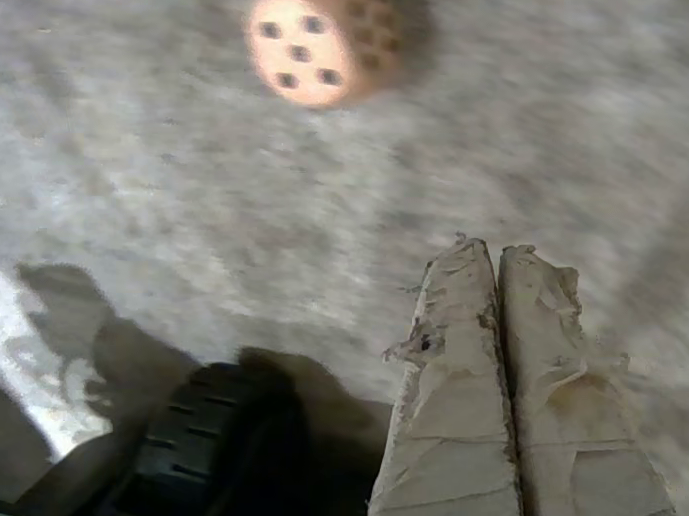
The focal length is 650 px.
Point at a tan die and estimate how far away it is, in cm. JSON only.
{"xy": [316, 35], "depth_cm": 26.6}
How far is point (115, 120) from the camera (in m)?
0.398
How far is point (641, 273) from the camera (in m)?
0.348
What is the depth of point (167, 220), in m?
0.443
